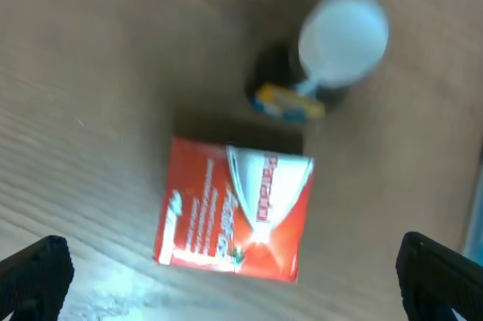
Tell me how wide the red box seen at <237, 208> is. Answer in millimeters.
82 millimeters or so.

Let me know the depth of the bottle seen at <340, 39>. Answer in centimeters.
It's roughly 13 centimeters from the lens.

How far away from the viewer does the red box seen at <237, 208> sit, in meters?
Looks like 0.19 meters.

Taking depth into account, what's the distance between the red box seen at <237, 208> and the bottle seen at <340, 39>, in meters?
Straight line: 0.11 meters.

